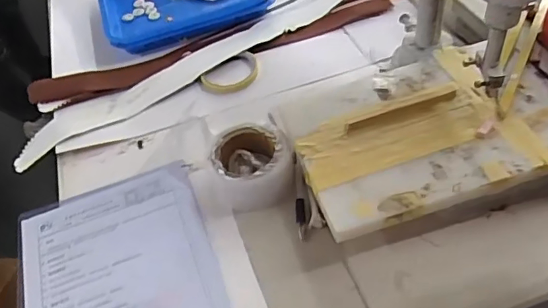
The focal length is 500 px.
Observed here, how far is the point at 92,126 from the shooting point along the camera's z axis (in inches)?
27.47

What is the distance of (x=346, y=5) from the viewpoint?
81.3cm

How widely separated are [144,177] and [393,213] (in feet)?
1.03

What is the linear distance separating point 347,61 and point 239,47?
16.5 centimetres

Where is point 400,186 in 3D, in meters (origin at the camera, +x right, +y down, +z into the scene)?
(0.127, 0.033, 0.512)

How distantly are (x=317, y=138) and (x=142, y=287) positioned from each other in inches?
9.90

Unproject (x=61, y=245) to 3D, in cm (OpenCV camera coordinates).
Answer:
(-25.1, 10.8, 58.5)

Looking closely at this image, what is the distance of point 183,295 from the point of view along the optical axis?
1.729 ft

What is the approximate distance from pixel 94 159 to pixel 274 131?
0.25 m

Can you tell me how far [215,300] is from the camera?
1.707ft

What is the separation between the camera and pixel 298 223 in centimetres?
57.1

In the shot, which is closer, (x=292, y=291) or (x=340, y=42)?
(x=292, y=291)

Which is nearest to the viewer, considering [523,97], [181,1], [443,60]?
[523,97]

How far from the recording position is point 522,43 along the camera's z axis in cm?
61.8

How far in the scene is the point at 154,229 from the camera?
0.59 meters

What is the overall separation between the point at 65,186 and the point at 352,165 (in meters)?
0.36

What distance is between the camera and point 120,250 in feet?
1.88

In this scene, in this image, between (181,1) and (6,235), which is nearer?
(181,1)

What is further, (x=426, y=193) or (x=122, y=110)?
(x=122, y=110)

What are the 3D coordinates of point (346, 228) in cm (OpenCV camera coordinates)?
(7.1, 7.2, 49.1)

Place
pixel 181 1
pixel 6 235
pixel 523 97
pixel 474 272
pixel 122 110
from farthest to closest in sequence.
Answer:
pixel 6 235 → pixel 181 1 → pixel 122 110 → pixel 523 97 → pixel 474 272

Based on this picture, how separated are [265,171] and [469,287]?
239 mm

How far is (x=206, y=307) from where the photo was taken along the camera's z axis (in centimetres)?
51.6
